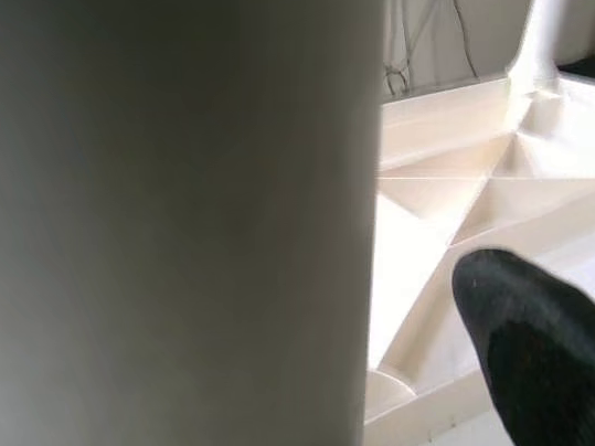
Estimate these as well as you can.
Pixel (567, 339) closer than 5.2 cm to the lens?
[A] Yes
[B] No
[B]
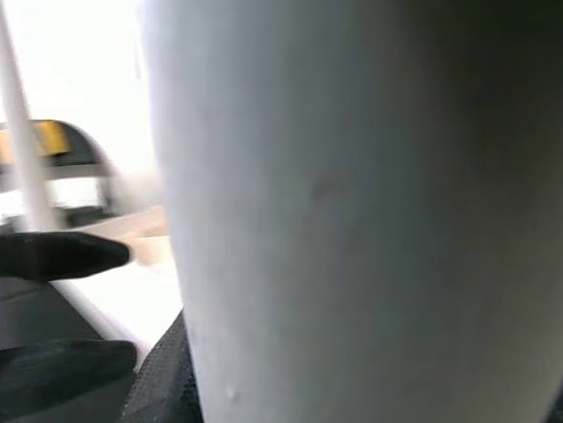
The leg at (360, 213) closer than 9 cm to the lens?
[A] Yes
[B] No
[A]
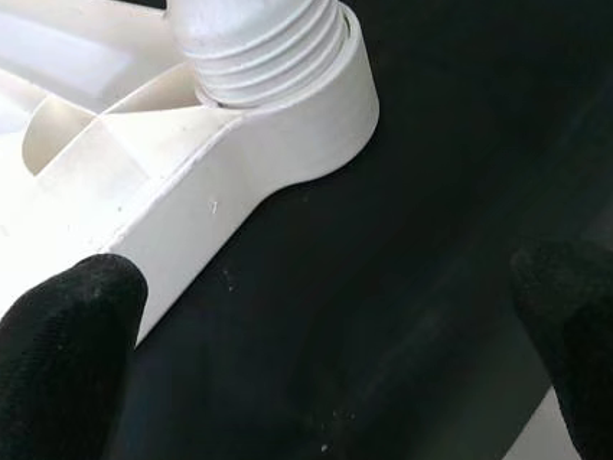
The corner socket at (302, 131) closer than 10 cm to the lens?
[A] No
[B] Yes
[A]
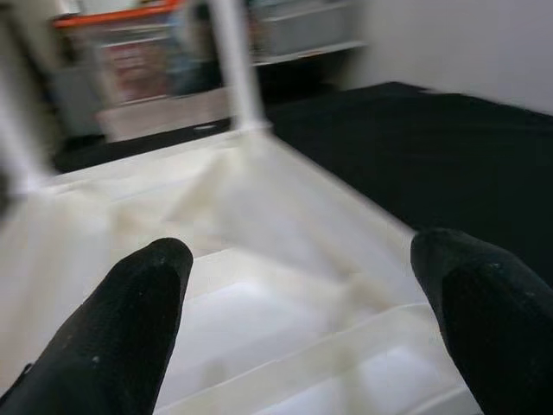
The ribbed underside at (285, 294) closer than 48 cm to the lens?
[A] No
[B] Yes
[B]
